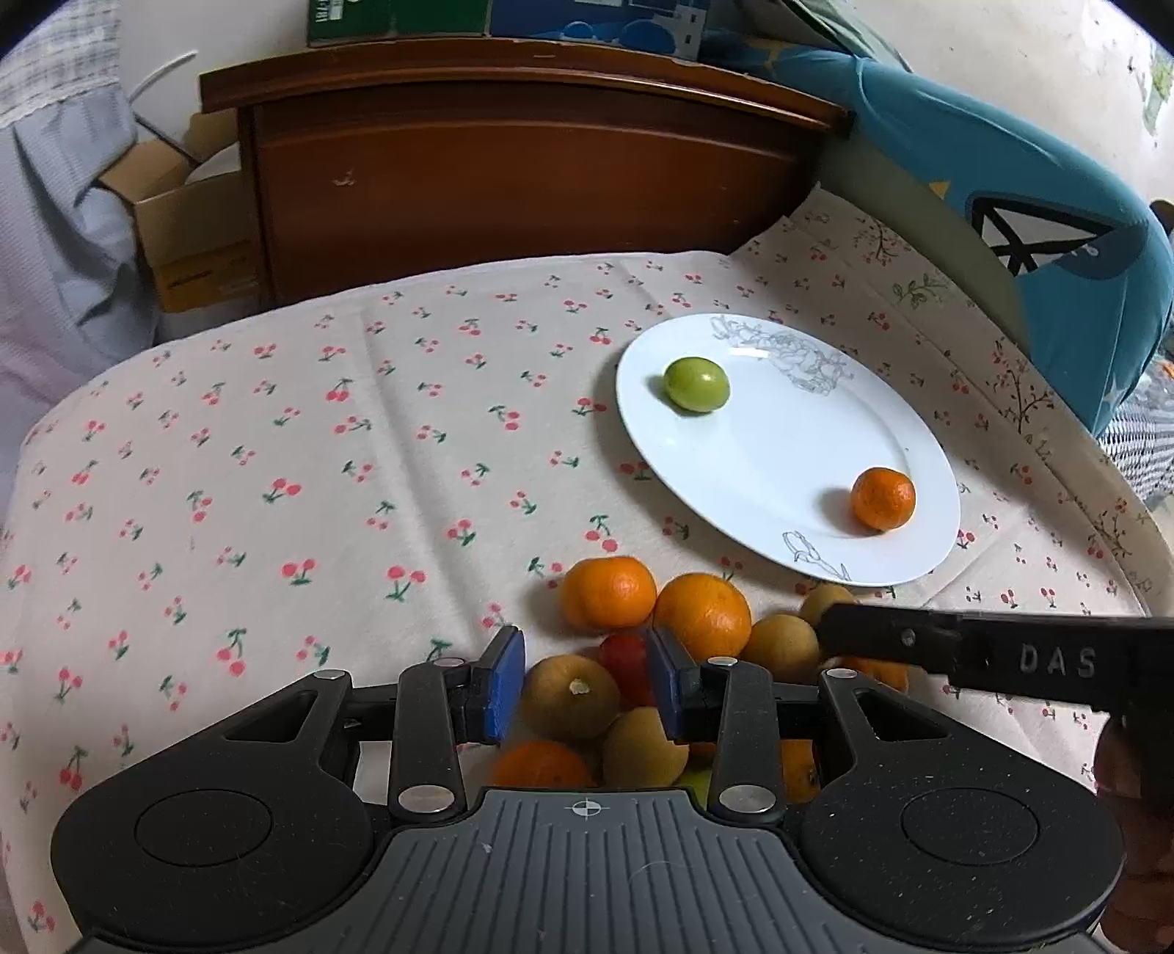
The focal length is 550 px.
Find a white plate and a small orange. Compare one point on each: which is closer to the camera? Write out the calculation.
White plate: pixel (768, 468), depth ≈ 25.8 cm
Small orange: pixel (605, 591), depth ≈ 17.7 cm
Comparison: 17.7 < 25.8
Closer to the camera: small orange
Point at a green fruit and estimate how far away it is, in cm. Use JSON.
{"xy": [695, 382], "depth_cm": 26.1}
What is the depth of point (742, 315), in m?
0.370
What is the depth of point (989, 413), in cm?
30.1
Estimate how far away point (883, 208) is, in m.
0.345
